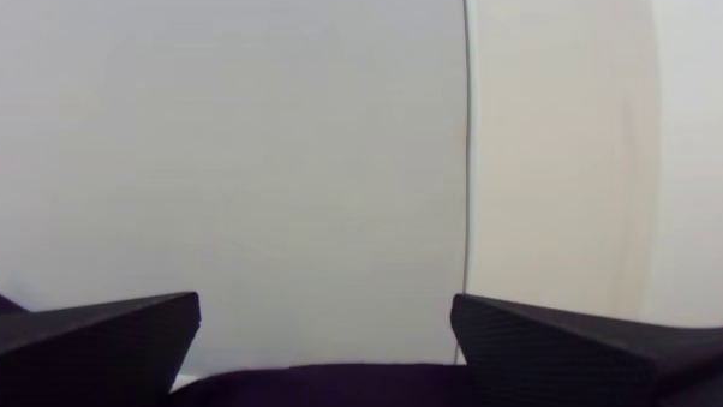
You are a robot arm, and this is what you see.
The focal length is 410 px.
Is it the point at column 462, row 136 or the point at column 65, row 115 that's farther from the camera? The point at column 462, row 136
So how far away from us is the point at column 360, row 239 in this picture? 17.4 inches
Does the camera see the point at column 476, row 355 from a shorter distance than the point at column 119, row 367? No
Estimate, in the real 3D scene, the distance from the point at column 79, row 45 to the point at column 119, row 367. 12.0 inches
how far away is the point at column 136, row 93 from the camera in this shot 11.5 inches
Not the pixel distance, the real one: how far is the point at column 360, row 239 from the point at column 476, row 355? 13.8 inches
